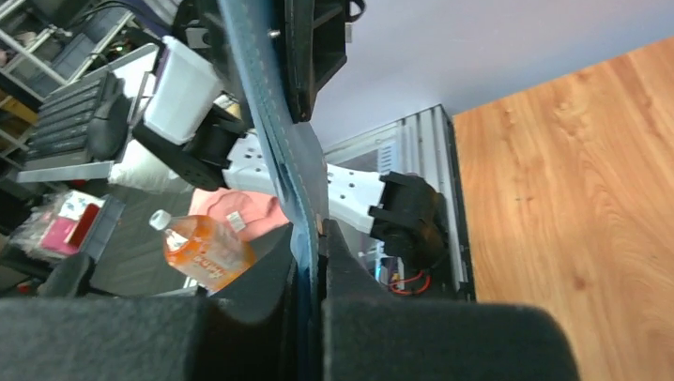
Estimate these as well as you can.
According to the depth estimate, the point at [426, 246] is 50.3 centimetres from the camera.
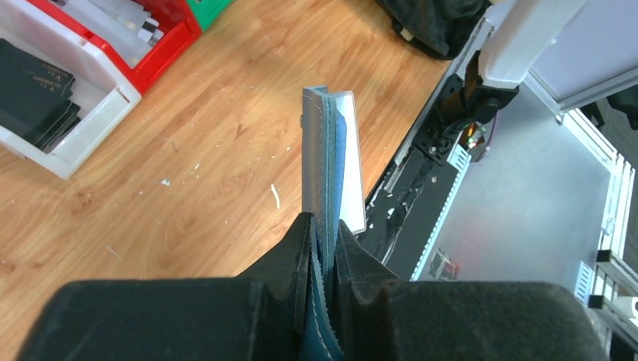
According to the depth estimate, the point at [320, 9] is 56.1 centimetres from the camera.
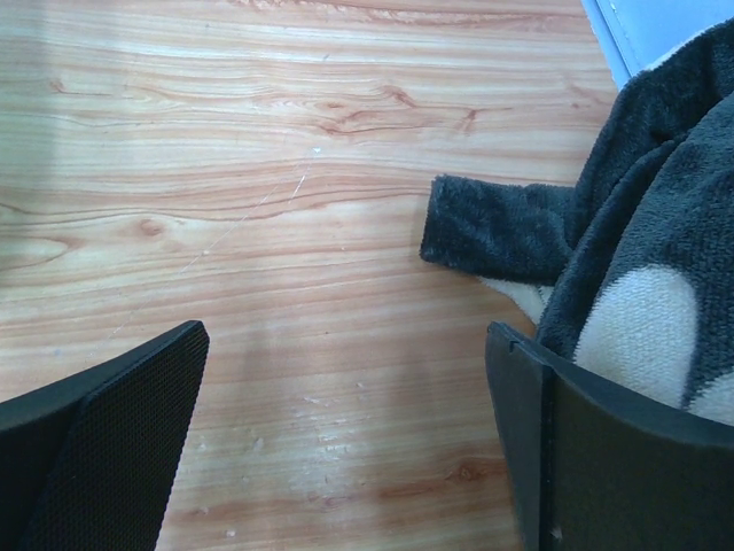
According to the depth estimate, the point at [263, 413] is 18.2 centimetres from the camera.
